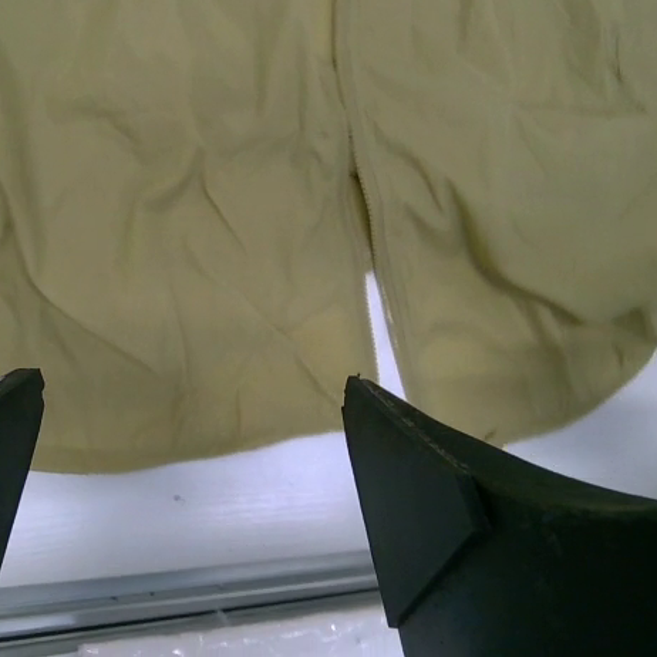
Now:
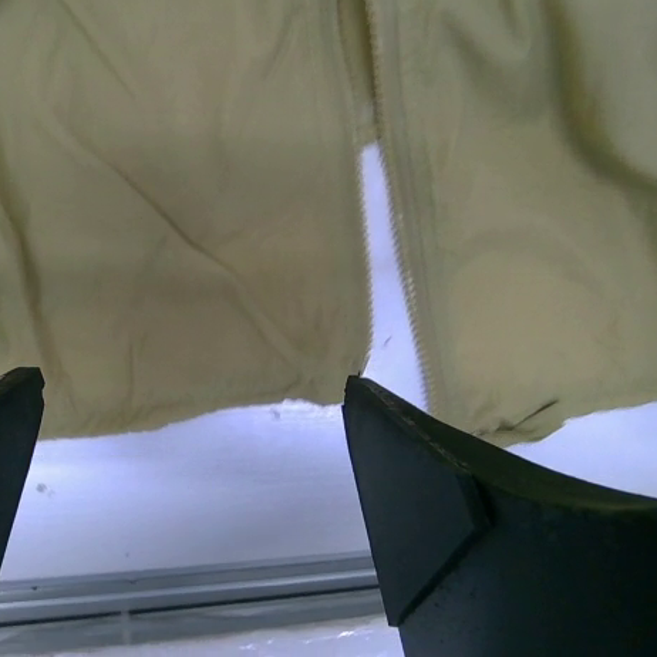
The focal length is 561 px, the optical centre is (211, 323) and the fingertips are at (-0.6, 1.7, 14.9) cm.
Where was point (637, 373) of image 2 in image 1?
[540, 413]
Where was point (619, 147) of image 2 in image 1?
[504, 272]
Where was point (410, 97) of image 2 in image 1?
[390, 245]
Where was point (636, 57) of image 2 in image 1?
[503, 226]
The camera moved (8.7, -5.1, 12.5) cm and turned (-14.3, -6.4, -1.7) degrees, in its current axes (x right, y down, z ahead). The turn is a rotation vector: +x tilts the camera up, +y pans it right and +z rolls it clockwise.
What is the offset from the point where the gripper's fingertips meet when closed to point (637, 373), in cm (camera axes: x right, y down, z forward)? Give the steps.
In image 1: (540, 413)
Lens distortion: small
Corrected for the turn = (540, 413) rotated by (14.3, 6.4, 1.7) degrees = (625, 285)
Parallax in y = 285 - 373 = -88 px
Pixels from centre = 285 - 323 = -38 px
Depth = (focal length · move down - pixels from centre · move ahead) / parallax = (561 · (-5.1) - (-38) · 12.5) / (-88) = (-2861.1 - (-475)) / (-88) = -2386.1 / (-88) = 27.1 cm
Right of the camera ≈ 20.9 cm
Down from the camera ≈ 2.4 cm
Offset = (right, down, depth) - fingertips = (20.9, 2.4, 27.1) - (-0.6, 1.7, 14.9) = (21.5, 0.7, 12.2) cm
If I closed now, would that point be between the fingertips? no
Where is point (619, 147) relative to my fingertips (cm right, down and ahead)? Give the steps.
In image 1: (504, 272)
Lens distortion: too large to triangulate
Depth by eye ≈ 21.5 cm
Right of the camera ≈ 15.9 cm
Down from the camera ≈ -6.9 cm
Offset = (right, down, depth) - fingertips = (15.9, -6.9, 21.5) - (-0.6, 1.7, 14.9) = (16.5, -8.6, 6.6) cm
If I closed now, would that point be between the fingertips? no
